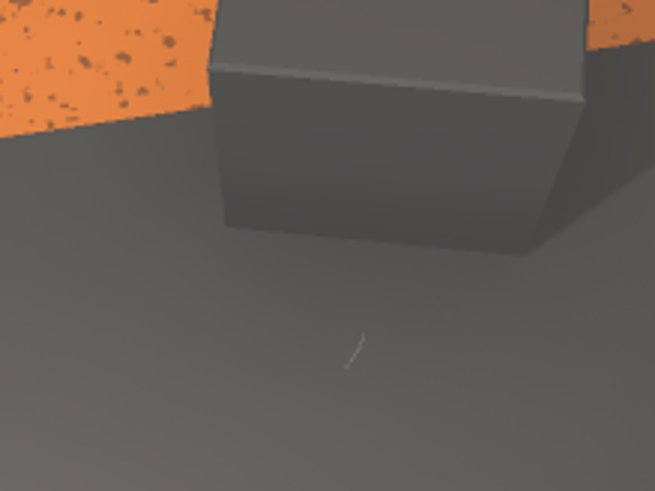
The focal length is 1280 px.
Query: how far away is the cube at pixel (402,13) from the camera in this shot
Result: 21.2 cm
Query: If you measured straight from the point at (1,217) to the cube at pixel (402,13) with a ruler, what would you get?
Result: 9.9 cm
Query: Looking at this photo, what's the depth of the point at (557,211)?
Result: 26.5 cm
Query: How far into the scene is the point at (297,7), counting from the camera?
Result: 21.2 cm
